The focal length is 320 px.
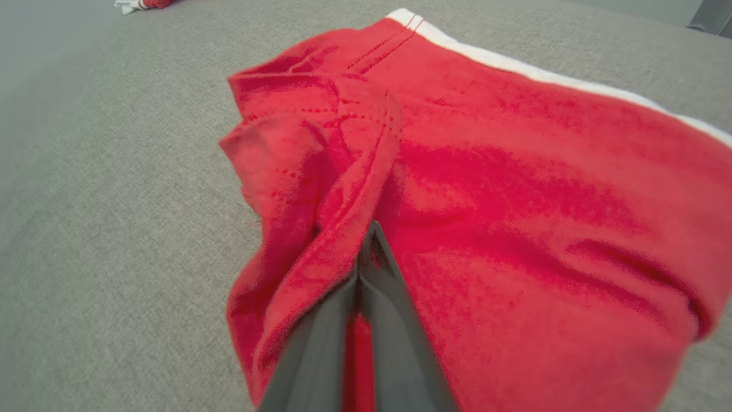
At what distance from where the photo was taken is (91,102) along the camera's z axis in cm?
25.2

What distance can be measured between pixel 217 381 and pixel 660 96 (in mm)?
253

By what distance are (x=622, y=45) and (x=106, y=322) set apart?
0.33 m

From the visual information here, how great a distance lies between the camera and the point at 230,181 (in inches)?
6.80

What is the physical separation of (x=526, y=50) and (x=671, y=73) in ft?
0.26

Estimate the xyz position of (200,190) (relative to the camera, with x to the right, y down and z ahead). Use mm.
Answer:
(-91, -8, 173)

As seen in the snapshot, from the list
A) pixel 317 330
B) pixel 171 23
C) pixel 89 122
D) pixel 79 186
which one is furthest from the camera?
pixel 171 23

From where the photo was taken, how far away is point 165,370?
0.13m

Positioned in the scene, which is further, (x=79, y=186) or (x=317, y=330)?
(x=79, y=186)

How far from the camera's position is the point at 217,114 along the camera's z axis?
0.21 metres

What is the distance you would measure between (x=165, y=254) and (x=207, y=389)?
0.07m

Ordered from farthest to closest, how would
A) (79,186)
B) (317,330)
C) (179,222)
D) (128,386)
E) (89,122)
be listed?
(89,122) → (79,186) → (179,222) → (128,386) → (317,330)

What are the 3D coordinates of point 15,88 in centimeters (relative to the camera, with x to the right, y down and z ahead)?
(-37.2, -12.5, 30.6)

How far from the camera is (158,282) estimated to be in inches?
5.82

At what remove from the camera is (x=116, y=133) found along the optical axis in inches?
8.57

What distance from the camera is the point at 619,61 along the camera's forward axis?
19.5cm

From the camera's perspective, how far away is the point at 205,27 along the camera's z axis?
29.0cm

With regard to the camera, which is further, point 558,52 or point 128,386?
point 558,52

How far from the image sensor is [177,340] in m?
0.13

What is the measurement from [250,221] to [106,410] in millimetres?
97

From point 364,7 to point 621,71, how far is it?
7.54 inches

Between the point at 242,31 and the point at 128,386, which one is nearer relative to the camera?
the point at 128,386

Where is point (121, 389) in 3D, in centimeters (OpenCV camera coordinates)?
(-10.1, 7.7, 12.6)
